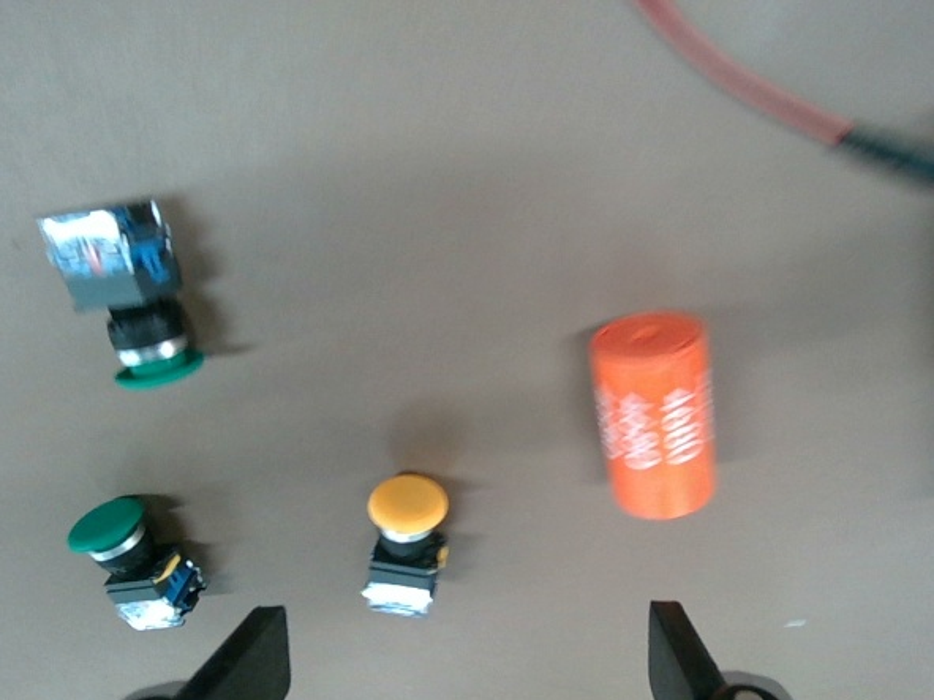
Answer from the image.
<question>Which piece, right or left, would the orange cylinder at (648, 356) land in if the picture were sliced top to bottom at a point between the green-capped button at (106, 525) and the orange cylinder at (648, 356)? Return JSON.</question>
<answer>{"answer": "right"}</answer>
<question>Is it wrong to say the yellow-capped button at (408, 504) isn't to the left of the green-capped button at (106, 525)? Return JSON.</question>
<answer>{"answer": "no"}</answer>
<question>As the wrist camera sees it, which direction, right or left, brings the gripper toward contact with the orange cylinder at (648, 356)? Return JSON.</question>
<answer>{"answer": "right"}</answer>
